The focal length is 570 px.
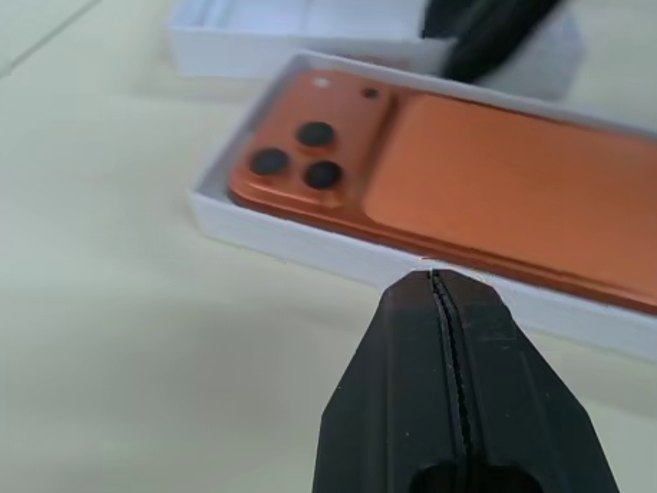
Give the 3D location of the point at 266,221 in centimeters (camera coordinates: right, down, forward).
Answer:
(-2.0, -0.8, 18.7)

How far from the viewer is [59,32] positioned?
298 mm

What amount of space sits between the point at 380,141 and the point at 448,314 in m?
0.133

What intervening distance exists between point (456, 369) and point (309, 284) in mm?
138

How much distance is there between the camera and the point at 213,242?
0.211m

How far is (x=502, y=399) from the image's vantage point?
61 millimetres

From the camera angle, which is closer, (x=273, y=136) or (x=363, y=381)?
(x=363, y=381)

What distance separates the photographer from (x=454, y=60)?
0.230 meters

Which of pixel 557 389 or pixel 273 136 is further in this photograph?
pixel 273 136

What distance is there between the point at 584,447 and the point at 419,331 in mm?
23

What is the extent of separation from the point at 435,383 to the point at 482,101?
17.2 cm

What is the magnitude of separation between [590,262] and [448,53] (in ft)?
0.373

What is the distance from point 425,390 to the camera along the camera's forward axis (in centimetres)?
6.3

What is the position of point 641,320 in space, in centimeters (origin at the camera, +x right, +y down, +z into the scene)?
(9.1, 2.2, 15.7)

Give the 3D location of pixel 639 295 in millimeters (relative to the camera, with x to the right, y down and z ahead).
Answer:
(89, 14, 154)

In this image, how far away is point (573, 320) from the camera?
0.545 feet

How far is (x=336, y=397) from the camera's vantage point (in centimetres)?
7.2

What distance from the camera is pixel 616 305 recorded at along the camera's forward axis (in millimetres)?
161

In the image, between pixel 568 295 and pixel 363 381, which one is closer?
pixel 363 381

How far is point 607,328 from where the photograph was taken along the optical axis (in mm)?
165
